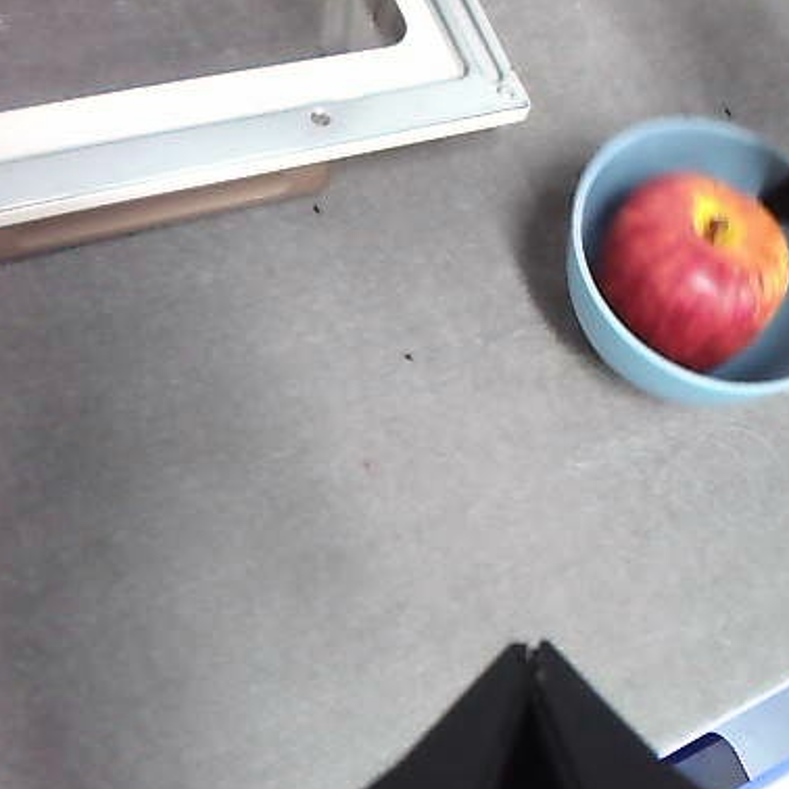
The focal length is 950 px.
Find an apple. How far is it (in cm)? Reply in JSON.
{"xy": [691, 270], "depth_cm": 35.8}
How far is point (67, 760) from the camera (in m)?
0.30
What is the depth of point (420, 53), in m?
0.37
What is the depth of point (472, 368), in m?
0.39
